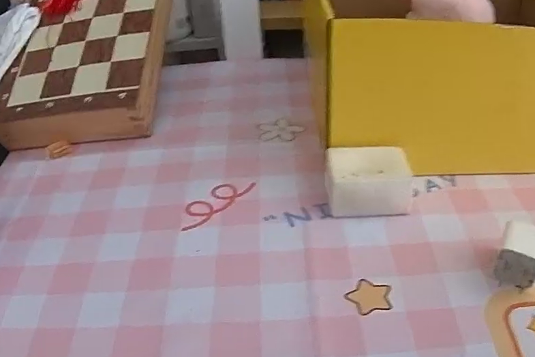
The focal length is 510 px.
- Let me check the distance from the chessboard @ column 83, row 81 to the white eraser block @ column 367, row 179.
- 0.247 meters
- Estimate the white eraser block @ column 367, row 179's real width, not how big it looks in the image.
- 0.053 meters
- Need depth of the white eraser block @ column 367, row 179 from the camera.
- 0.309 meters
